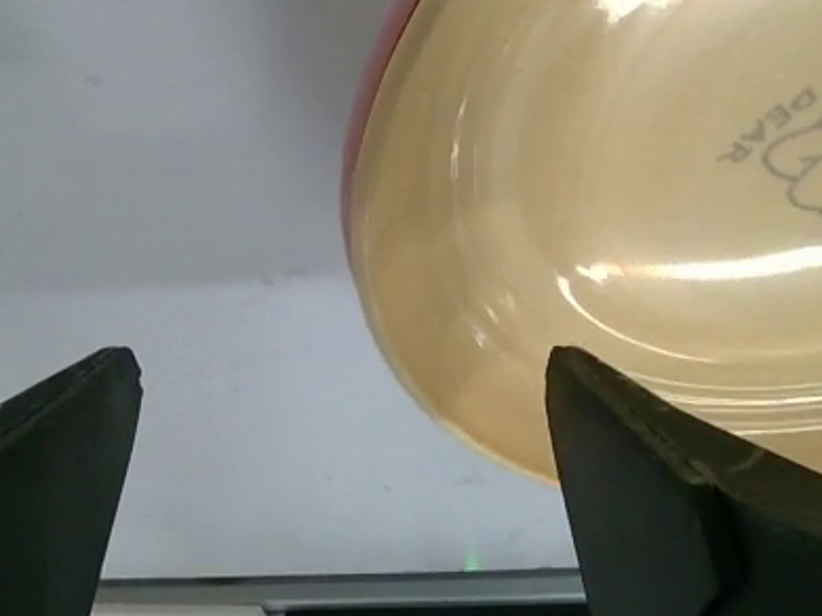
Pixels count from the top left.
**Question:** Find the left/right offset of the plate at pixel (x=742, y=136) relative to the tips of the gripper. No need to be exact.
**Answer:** 0.08 m right

